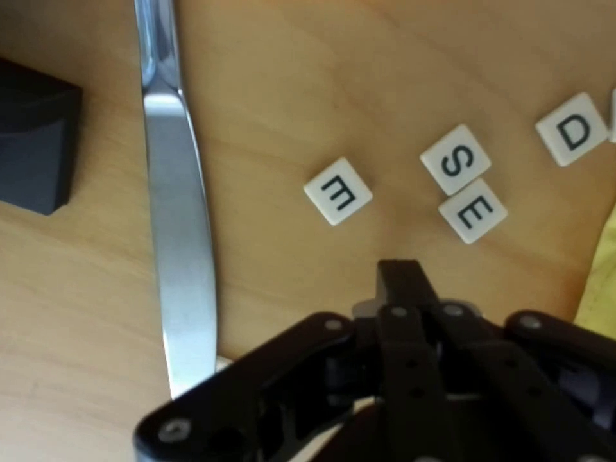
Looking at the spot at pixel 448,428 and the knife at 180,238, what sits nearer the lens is the spot at pixel 448,428.
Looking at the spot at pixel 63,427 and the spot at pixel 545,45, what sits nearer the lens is the spot at pixel 545,45.
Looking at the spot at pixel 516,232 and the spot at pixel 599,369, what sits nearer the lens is the spot at pixel 599,369.
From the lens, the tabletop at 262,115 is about 6.4 inches away.
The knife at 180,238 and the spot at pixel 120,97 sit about 2.0 inches from each other.
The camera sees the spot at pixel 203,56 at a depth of 6.1 inches.
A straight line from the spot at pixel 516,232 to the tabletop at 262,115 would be 4.0 inches long.
